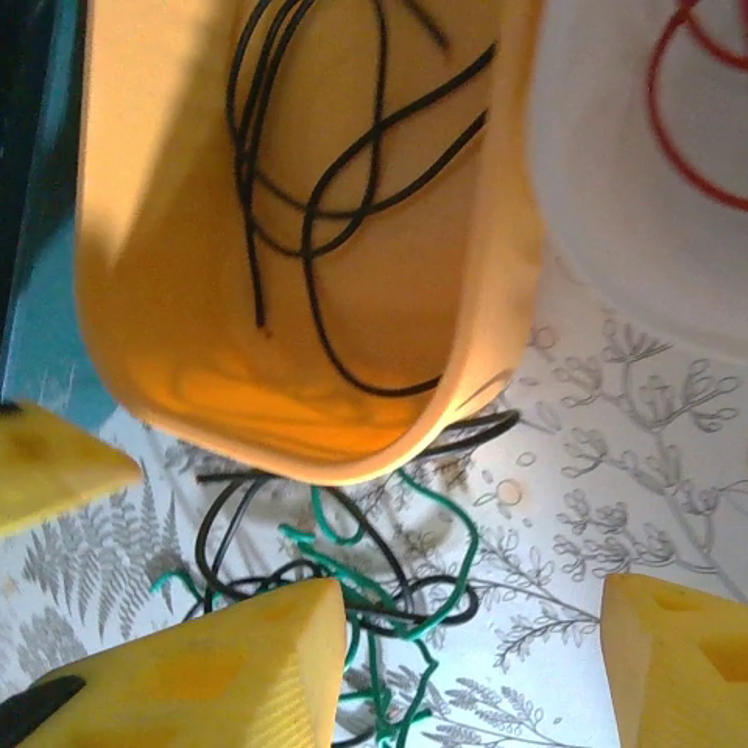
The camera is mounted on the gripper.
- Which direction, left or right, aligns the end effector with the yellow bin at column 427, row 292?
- left
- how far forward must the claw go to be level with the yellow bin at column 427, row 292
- about 14.0 centimetres
